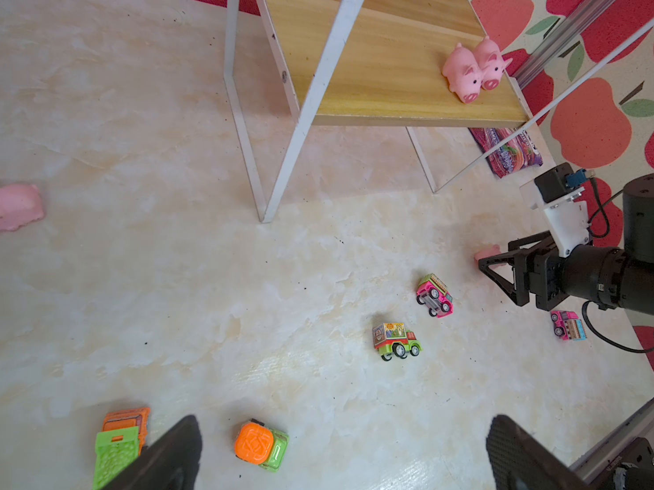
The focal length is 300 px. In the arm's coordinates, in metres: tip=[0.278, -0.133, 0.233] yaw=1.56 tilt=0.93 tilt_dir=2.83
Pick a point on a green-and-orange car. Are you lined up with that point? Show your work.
Green-and-orange car: at (121, 441)
Where the gripper would land, going straight down: (256, 408)
Offset right in the picture ≈ -0.098 m
Offset up in the picture ≈ -0.017 m
Picture right, in the arm's axes = (cos(yaw), sin(yaw)) = (cos(1.56), sin(1.56)) = (0.011, 1.000)
Picture up, in the arm's axes = (-sin(yaw), cos(yaw)) = (-1.000, 0.011)
Move = offset right × picture right + offset up × picture up = -0.098 × (0.011, 1.000) + (-0.017) × (-1.000, 0.011) = (0.016, -0.098) m
New position = tip + move = (0.278, -0.133) + (0.016, -0.098) = (0.294, -0.231) m
Length of the move = √(0.016² + (-0.098)²) = 0.099 m
Lined up (within 0.02 m)? 0.099 ≥ 0.02, so no
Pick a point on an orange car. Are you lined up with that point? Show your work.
Orange car: at (261, 445)
Where the gripper would land, going straight down: (256, 408)
Offset right in the picture ≈ 0.002 m
Offset up in the picture ≈ -0.025 m
Picture right, in the arm's axes = (cos(yaw), sin(yaw)) = (cos(1.56), sin(1.56)) = (0.011, 1.000)
Picture up, in the arm's axes = (-sin(yaw), cos(yaw)) = (-1.000, 0.011)
Move = offset right × picture right + offset up × picture up = 0.002 × (0.011, 1.000) + (-0.025) × (-1.000, 0.011) = (0.025, 0.002) m
New position = tip + move = (0.278, -0.133) + (0.025, 0.002) = (0.303, -0.131) m
Length of the move = √(0.025² + 0.002²) = 0.025 m
Lined up (within 0.02 m)? 0.025 ≥ 0.02, so no
